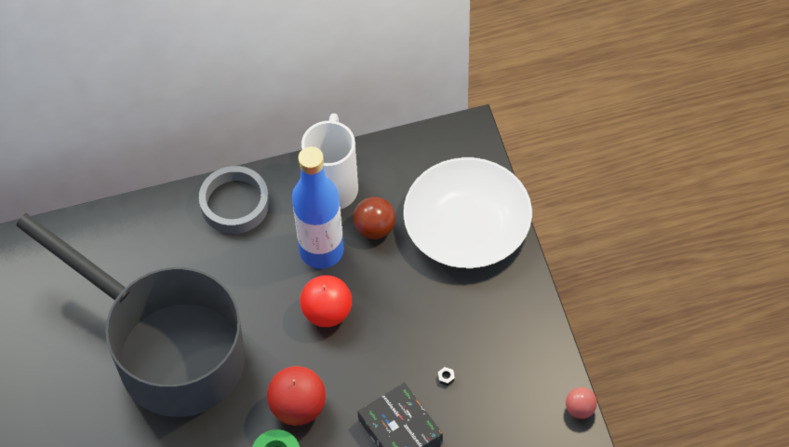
Operator: If I drew a straight line from the pot at (164, 331) to the ball at (374, 218), how long would it be?
Robot: About 32 cm.
Operator: If I drew a straight line from the bowl at (467, 212) to the spot at (498, 28), how long would it be?
Robot: About 99 cm.
Operator: If I drew a straight line from the spot at (240, 332) to the spot at (427, 20), how long would it be?
Robot: About 57 cm.
